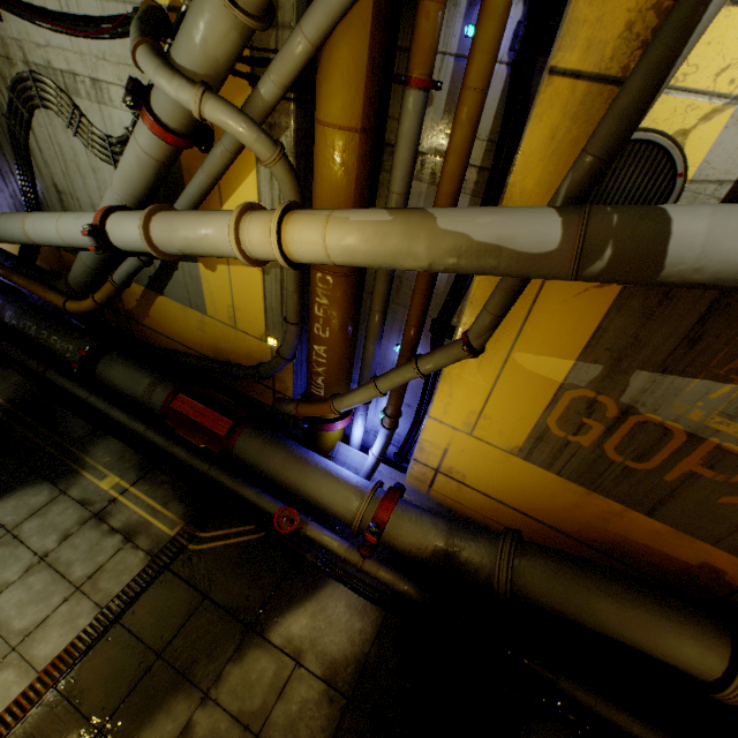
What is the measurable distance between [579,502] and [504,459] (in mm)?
1109

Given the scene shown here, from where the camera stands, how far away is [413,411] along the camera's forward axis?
6.21 meters

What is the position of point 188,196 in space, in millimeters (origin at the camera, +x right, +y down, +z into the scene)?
(-2357, -2252, 4820)

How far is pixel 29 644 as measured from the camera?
4.45m

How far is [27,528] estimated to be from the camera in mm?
5406

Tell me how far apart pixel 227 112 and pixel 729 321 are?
497 cm

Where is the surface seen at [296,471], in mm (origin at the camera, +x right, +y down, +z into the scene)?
(-1154, 1635, 5910)

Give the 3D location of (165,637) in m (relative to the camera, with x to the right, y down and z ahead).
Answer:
(-2.57, 3.39, 4.67)

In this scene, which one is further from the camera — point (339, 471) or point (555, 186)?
point (339, 471)

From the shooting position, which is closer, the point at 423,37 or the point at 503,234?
the point at 503,234

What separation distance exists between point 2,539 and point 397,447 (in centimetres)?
606

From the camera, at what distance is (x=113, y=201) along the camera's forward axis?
16.5 feet

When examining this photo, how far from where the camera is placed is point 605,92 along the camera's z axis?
2832mm

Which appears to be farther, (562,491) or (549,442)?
(562,491)

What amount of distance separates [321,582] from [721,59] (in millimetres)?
6705

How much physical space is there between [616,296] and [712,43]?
1833mm

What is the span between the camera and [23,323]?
7.79 meters

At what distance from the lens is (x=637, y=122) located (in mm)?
2539

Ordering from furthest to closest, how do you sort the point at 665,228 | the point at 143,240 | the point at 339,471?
1. the point at 339,471
2. the point at 143,240
3. the point at 665,228

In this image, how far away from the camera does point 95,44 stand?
4.71m

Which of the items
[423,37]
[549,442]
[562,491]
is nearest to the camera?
[423,37]

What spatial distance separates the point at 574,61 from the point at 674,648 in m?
5.73

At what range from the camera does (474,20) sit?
3.29 metres
